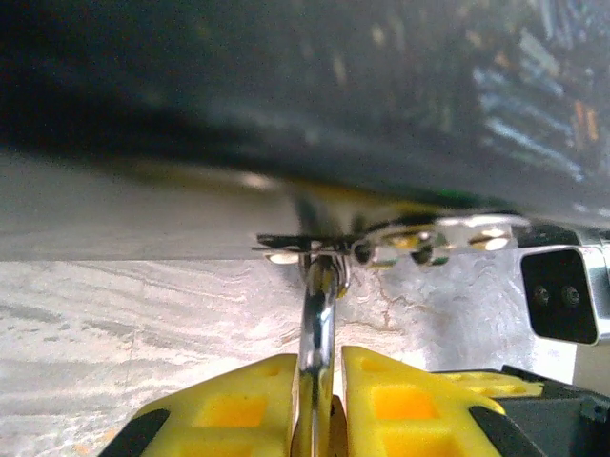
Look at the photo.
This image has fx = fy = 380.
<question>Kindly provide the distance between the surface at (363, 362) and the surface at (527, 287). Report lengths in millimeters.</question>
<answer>Roughly 144 mm.</answer>
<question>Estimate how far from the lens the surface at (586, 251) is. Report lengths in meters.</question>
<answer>Roughly 0.153 m.</answer>
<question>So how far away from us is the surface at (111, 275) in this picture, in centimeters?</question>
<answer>Roughly 11.2 cm.</answer>
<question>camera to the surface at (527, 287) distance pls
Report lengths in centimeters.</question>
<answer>Roughly 18.7 cm.</answer>
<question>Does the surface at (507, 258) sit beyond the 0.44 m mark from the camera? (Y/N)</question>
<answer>N.</answer>
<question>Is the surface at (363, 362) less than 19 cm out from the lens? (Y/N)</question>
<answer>Y.</answer>
